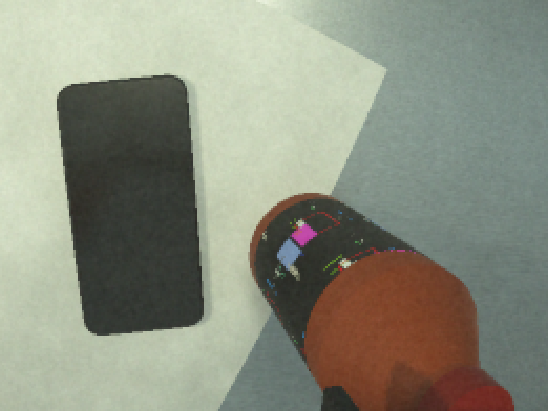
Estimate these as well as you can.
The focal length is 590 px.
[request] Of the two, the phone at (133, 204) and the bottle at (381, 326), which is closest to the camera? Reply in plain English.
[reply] Measured from the camera, the closer of the phone at (133, 204) and the bottle at (381, 326) is the bottle.
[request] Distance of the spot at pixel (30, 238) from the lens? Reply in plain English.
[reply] The spot at pixel (30, 238) lies at roughly 30.1cm from the camera.
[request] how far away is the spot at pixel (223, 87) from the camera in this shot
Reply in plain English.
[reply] By my estimate, the spot at pixel (223, 87) is 31.0cm from the camera.
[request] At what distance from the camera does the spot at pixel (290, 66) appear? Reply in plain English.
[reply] The distance between the lens and the spot at pixel (290, 66) is 31.7cm.
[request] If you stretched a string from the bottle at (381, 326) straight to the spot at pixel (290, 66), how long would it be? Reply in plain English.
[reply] The straight-line distance between the bottle at (381, 326) and the spot at pixel (290, 66) is 16.7cm.
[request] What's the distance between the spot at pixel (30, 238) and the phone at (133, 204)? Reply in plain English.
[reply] distance from the spot at pixel (30, 238) to the phone at (133, 204) is roughly 6.1cm
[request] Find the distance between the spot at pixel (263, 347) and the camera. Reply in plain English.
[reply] The camera sees the spot at pixel (263, 347) at a depth of 35.2cm.
